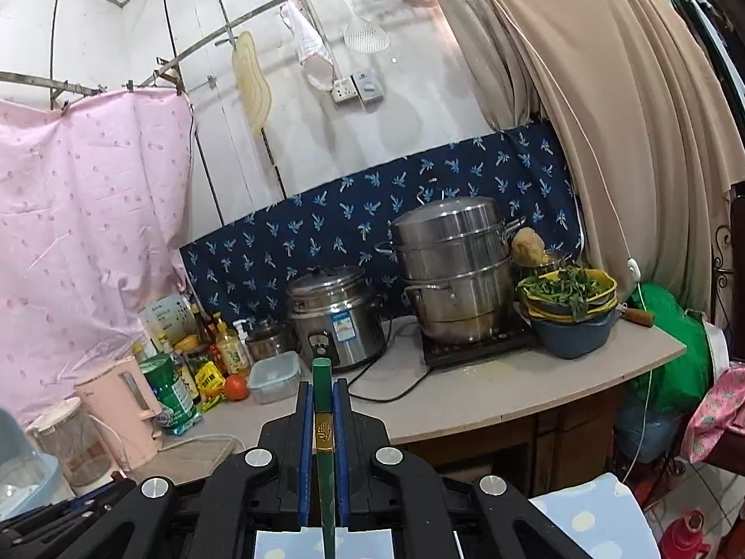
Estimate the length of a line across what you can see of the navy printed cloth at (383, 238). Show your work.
Real size: about 49.0 cm
Endpoints: (361, 172), (408, 308)
Size in pixels = sqrt((408 - 361)^2 + (308 - 172)^2) = 144 px
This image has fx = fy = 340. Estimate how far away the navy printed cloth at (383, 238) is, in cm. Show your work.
Distance = focal length * real size / size in pixels = 340 * 49.0 / 144 = 115.7 cm
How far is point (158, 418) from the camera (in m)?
0.794
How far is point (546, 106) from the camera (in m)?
0.716
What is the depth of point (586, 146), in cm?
67.6
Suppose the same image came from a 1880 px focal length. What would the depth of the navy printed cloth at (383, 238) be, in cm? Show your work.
Distance = focal length * real size / size in pixels = 1880 * 49.0 / 144 = 639.7 cm
